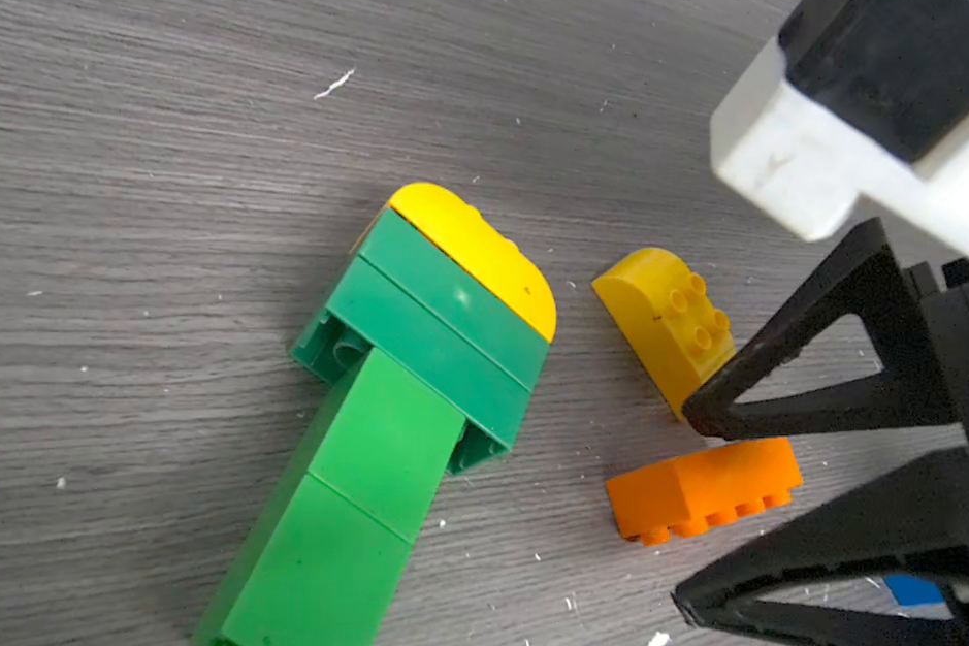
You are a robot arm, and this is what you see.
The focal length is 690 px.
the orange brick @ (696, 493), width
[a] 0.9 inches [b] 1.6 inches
[a] 0.9 inches
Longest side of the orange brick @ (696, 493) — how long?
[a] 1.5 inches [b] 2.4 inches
[b] 2.4 inches
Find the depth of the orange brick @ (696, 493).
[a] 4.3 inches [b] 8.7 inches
[b] 8.7 inches
